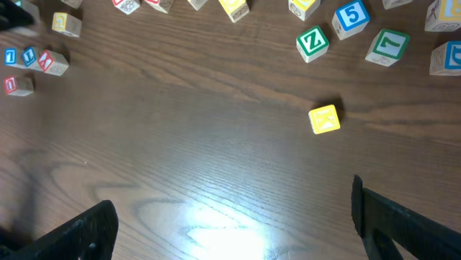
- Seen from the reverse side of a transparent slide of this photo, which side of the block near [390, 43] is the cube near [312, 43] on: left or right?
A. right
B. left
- A
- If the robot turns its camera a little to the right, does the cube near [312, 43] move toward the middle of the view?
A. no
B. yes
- B
